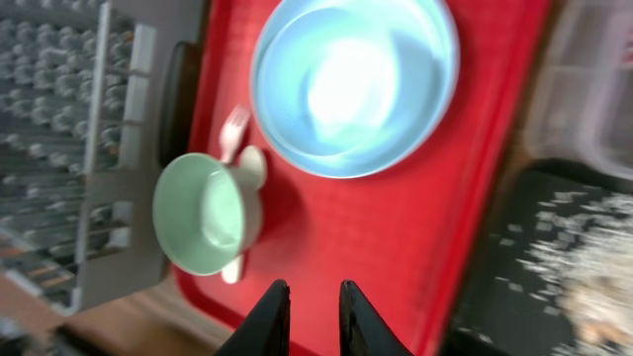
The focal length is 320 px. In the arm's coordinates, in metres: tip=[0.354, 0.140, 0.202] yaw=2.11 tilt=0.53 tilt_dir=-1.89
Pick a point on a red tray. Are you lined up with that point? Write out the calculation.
Red tray: pixel (379, 230)
Going straight down, the gripper lands at: (397, 208)
Gap right in the picture ≈ -0.016 m
Gap up in the picture ≈ -0.022 m
Picture right, in the arm's axes = (cos(yaw), sin(yaw)) = (cos(2.11), sin(2.11)) = (-0.513, 0.858)
Picture up, in the arm's axes = (-sin(yaw), cos(yaw)) = (-0.858, -0.513)
Move = gap right × picture right + gap up × picture up = -0.016 × (-0.513, 0.858) + (-0.022) × (-0.858, -0.513) = (0.027, -0.002) m
New position = tip + move = (0.354, 0.140) + (0.027, -0.002) = (0.381, 0.138) m
Distance to move = √(0.027² + (-0.002)²) = 0.027 m
Lined up (within 0.02 m)? 0.027 ≥ 0.02, so no
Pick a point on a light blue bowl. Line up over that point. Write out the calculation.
Light blue bowl: pixel (357, 57)
Going straight down, the gripper lands at: (397, 208)
Gap right in the picture ≈ -0.036 m
Gap up in the picture ≈ 0.136 m
Picture right, in the arm's axes = (cos(yaw), sin(yaw)) = (cos(2.11), sin(2.11)) = (-0.513, 0.858)
Picture up, in the arm's axes = (-sin(yaw), cos(yaw)) = (-0.858, -0.513)
Move = gap right × picture right + gap up × picture up = -0.036 × (-0.513, 0.858) + 0.136 × (-0.858, -0.513) = (-0.098, -0.101) m
New position = tip + move = (0.354, 0.140) + (-0.098, -0.101) = (0.256, 0.039) m
Distance to move = √((-0.098)² + (-0.101)²) = 0.141 m
Lined up to begin with (within 0.02 m)? 0.141 ≥ 0.02, so no
